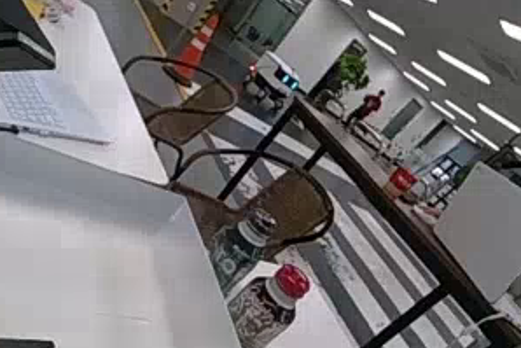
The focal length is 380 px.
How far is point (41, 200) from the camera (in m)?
0.41
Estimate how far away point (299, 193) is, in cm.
154.8
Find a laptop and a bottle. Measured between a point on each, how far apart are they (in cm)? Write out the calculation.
Laptop: pixel (30, 104), depth ≈ 76.3 cm
Bottle: pixel (263, 306), depth ≈ 40.4 cm
Difference in the image plane ≈ 54.6 cm
Depth difference = 76.3 - 40.4 = 35.9 cm
Distance = sqrt(difference in the image plane^2 + depth difference^2) = sqrt(54.6^2 + 35.9^2) = 65.3 cm
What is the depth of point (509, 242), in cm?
87.0
